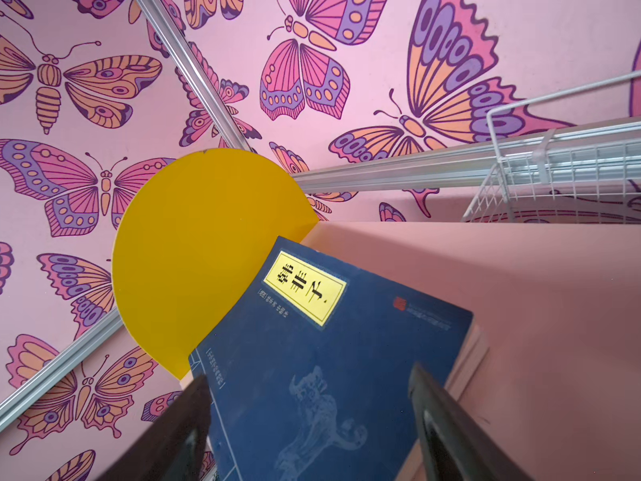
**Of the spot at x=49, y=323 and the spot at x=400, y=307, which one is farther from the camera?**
The spot at x=49, y=323.

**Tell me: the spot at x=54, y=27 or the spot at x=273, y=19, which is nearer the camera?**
The spot at x=273, y=19.

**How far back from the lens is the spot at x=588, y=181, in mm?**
~222mm.

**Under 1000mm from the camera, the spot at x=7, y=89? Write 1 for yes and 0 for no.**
1

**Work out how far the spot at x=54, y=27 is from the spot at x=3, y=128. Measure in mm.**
~184mm.

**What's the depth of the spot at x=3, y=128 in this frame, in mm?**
~416mm.

